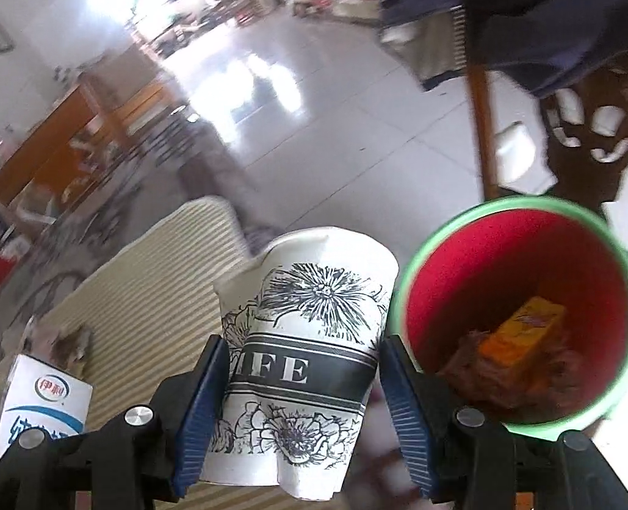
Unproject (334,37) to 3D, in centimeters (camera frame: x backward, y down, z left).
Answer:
(-262.5, -172.7, -17.7)

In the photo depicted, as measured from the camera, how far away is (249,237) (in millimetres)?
372

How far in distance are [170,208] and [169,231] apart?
0.06m

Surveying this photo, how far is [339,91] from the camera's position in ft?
6.67

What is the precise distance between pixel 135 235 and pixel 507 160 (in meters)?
0.61

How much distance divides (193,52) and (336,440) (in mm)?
5301

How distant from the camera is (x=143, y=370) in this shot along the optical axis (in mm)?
326

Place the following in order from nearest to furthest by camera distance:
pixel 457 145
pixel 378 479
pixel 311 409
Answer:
pixel 311 409 → pixel 378 479 → pixel 457 145

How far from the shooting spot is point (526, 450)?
6.6 cm

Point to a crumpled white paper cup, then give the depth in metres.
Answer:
[302, 360], 0.102 metres

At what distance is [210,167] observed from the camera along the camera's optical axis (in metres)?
0.50

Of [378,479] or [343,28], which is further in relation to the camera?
[343,28]

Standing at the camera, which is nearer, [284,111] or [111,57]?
[284,111]

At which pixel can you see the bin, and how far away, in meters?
(516, 324), 0.405 meters

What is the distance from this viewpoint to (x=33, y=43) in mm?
2295

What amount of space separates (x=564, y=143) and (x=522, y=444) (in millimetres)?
500

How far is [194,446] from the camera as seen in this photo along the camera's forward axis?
0.07m

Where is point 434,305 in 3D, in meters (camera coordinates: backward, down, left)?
(-0.411, 0.058, -0.138)

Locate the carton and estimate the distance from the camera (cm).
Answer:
[39, 407], 15.4 cm

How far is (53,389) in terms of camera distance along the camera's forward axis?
0.543 feet
